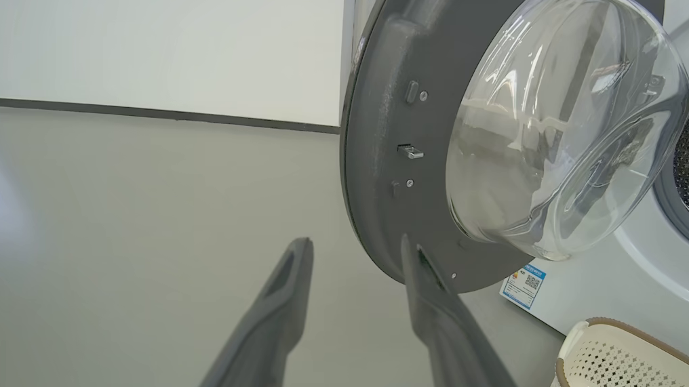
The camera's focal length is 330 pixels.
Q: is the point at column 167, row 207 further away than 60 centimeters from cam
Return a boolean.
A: true
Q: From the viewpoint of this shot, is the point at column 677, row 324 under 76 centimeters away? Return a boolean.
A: true
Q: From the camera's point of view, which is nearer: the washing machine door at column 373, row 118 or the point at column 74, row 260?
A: the washing machine door at column 373, row 118
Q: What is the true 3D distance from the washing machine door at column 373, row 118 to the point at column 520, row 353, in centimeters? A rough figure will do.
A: 60 centimeters
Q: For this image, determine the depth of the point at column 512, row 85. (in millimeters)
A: 251 millimeters
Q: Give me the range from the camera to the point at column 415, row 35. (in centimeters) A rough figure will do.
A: 22 centimeters
